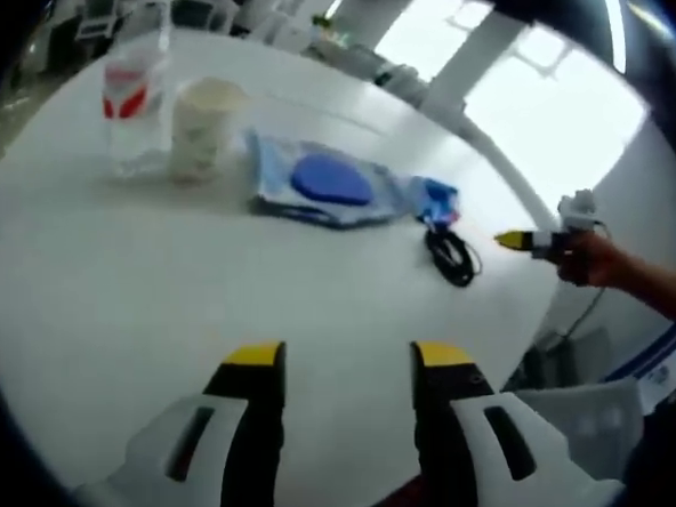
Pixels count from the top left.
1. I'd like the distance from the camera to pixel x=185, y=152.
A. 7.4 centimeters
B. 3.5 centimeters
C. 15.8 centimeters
C. 15.8 centimeters
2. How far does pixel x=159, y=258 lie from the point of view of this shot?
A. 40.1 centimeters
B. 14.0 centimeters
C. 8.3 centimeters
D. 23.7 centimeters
B. 14.0 centimeters
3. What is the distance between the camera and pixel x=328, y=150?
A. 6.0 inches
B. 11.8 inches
B. 11.8 inches
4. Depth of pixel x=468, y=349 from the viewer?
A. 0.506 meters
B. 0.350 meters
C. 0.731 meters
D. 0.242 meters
D. 0.242 meters
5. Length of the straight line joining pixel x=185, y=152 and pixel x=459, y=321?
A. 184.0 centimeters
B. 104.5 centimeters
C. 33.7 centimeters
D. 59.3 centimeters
C. 33.7 centimeters
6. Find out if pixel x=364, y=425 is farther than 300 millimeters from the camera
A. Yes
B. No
B. No
